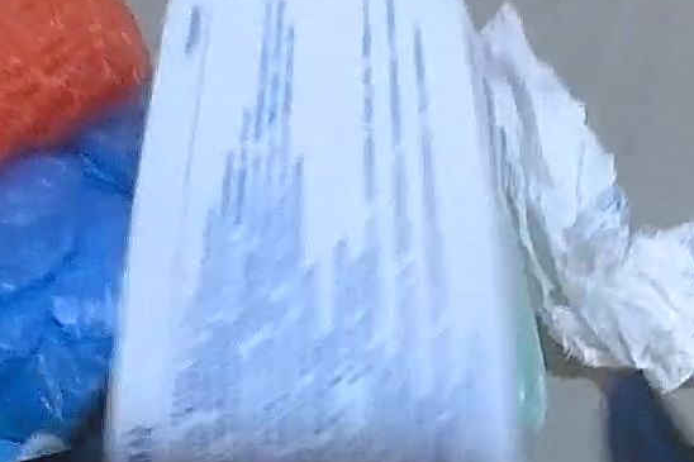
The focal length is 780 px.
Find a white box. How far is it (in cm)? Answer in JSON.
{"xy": [314, 391], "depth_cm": 9.9}
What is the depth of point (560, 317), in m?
0.20
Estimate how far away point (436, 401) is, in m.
0.10
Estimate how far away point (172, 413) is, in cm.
9.8
